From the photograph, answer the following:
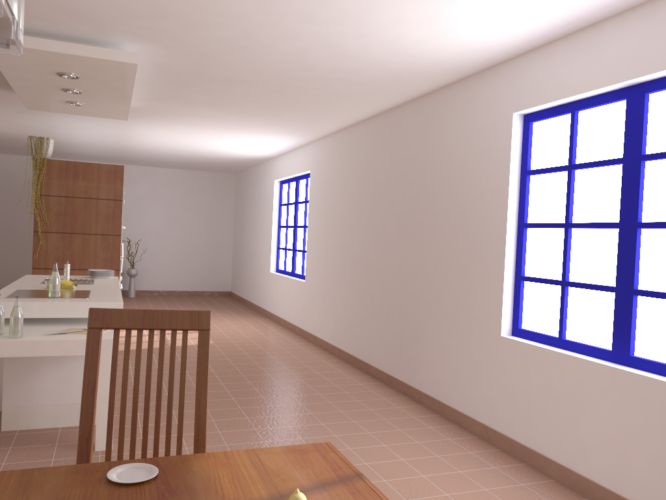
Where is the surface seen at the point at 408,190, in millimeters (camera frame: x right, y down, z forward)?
(650, -510, 4947)

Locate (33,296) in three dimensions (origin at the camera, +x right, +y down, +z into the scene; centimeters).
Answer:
(-199, 31, 383)

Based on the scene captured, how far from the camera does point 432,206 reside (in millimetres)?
4567

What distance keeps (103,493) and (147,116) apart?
5.61 metres

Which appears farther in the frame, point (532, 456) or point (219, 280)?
point (219, 280)

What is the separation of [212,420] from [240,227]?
743cm

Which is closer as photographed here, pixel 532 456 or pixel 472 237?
pixel 532 456

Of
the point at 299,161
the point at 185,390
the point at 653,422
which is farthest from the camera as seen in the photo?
the point at 299,161

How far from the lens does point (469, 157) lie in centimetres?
413

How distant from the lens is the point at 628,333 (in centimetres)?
292

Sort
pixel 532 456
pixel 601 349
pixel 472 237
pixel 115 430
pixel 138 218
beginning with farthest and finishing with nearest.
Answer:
pixel 138 218 > pixel 472 237 > pixel 115 430 > pixel 532 456 > pixel 601 349

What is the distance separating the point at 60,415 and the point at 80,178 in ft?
11.4

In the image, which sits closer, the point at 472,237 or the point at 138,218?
the point at 472,237

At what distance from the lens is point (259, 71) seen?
431 cm

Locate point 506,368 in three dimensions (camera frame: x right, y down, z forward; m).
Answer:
(1.10, 0.75, 3.66)

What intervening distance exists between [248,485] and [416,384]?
3595 millimetres

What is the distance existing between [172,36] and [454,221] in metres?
2.31

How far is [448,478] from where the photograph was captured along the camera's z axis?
3.16 metres

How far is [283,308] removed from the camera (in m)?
8.26

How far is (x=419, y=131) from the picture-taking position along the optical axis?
15.8ft

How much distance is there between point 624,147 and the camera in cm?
299

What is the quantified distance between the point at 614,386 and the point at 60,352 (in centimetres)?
295

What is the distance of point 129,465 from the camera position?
132 centimetres
